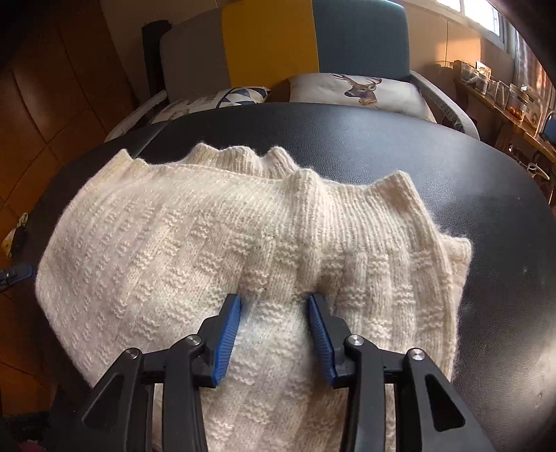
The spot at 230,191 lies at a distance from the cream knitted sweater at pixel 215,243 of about 2.0 inches.
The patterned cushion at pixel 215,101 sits 24.8 inches from the camera.
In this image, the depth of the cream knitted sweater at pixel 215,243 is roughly 5.5 inches.
